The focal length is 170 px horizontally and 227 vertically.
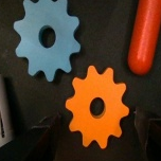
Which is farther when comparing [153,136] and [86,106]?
[86,106]

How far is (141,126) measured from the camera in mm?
129

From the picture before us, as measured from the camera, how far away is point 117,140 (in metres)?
0.147

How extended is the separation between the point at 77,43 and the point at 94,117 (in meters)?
0.049

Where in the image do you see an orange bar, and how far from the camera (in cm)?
[151,17], 12.5 cm

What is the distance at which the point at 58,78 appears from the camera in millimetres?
148

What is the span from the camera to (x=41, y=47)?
0.459 ft

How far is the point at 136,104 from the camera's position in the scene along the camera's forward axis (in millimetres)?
146

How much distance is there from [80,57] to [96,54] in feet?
0.046

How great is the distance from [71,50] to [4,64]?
6.0cm

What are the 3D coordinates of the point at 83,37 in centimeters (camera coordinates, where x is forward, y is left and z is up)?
(14.6, -0.2, 2.7)

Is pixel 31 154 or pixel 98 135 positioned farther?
pixel 98 135

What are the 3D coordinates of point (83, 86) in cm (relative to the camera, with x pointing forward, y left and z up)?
(14.0, -0.2, -0.4)

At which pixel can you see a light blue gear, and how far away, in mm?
(47,36), 147 mm

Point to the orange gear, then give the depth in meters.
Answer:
(96, 105), 0.147 meters

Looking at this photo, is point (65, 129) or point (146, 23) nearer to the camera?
point (146, 23)

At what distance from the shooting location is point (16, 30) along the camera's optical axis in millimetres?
140

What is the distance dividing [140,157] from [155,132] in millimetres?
49

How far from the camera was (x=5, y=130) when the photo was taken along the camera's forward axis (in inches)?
5.20

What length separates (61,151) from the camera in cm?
15.0
